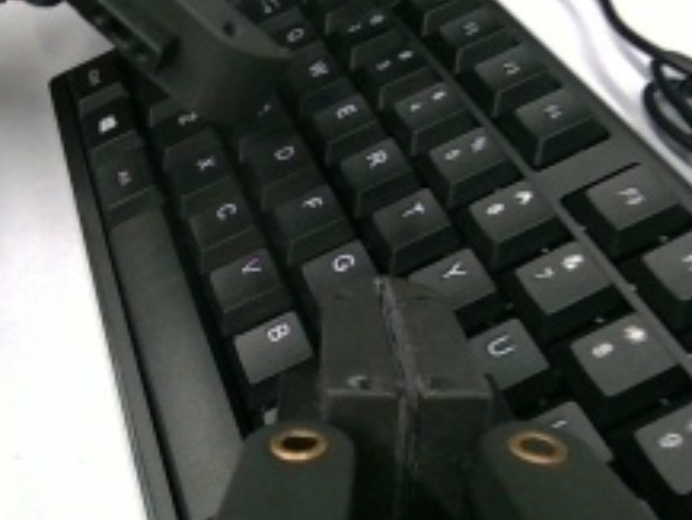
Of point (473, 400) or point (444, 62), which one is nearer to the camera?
point (473, 400)

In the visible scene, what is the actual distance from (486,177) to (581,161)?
0.070 ft

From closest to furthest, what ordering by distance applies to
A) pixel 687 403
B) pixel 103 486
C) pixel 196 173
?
pixel 687 403, pixel 103 486, pixel 196 173

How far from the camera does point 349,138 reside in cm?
17.3

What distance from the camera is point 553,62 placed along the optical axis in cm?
17.7

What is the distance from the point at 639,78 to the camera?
0.195m

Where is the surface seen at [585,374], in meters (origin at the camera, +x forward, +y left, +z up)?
(0.127, -0.043, -0.021)

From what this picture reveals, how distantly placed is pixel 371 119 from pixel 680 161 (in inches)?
3.03

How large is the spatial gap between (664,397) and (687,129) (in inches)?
3.37

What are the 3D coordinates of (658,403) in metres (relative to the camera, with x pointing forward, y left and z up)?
(0.124, -0.055, -0.025)

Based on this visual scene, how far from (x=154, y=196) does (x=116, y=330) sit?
3.7 centimetres

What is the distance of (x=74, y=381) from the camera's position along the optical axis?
0.555 ft

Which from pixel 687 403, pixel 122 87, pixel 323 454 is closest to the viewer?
pixel 323 454

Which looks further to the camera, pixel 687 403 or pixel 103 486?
pixel 103 486

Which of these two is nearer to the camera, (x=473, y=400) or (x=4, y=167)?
(x=473, y=400)

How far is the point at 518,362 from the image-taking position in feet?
0.427

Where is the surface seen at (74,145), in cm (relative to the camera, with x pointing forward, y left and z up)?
(20.0, 8.0, 3.4)

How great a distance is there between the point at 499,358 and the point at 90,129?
0.440ft

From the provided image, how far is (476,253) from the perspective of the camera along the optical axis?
0.152 m

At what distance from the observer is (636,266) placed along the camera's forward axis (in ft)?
0.453

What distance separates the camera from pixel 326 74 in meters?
0.188

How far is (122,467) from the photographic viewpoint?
0.503ft

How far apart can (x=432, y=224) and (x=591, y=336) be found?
0.134 ft
